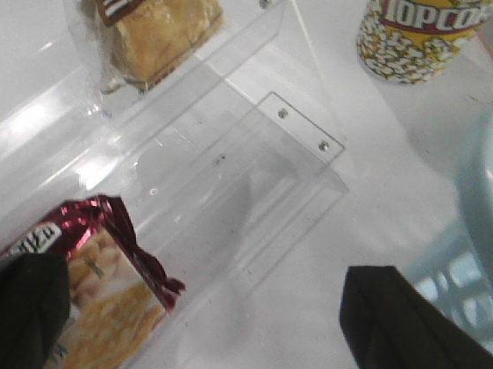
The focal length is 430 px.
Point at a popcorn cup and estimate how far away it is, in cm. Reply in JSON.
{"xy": [408, 39], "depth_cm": 36.4}
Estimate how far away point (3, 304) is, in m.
0.084
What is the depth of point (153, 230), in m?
0.349
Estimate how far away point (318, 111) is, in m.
0.399
